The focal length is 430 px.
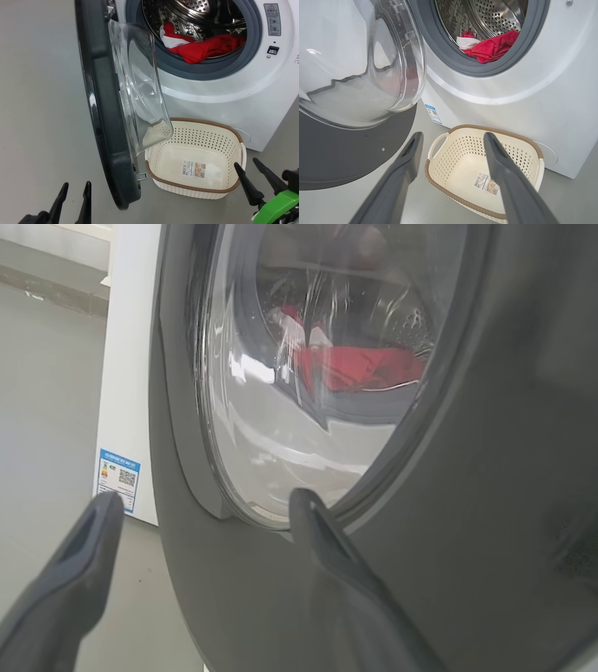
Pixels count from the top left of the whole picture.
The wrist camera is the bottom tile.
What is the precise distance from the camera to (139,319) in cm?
49.8

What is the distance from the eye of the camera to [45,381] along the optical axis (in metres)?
0.944

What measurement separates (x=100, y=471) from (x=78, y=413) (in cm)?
33.9

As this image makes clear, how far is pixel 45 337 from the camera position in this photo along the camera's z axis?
43.79 inches

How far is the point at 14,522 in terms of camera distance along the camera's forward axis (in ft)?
1.977

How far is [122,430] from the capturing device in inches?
23.08

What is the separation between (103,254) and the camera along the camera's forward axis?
1339 millimetres

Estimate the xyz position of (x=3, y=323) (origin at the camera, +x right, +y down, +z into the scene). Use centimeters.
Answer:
(-85.6, -37.5, 110.6)

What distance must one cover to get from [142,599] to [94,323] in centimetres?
103.8

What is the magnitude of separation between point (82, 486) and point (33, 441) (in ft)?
0.547

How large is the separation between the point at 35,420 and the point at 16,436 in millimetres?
71

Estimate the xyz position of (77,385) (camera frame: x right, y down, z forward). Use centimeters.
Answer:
(-54.6, -15.8, 97.6)

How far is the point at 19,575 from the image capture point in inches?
21.15

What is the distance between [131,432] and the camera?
0.585 meters

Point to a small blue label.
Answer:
[118,480]
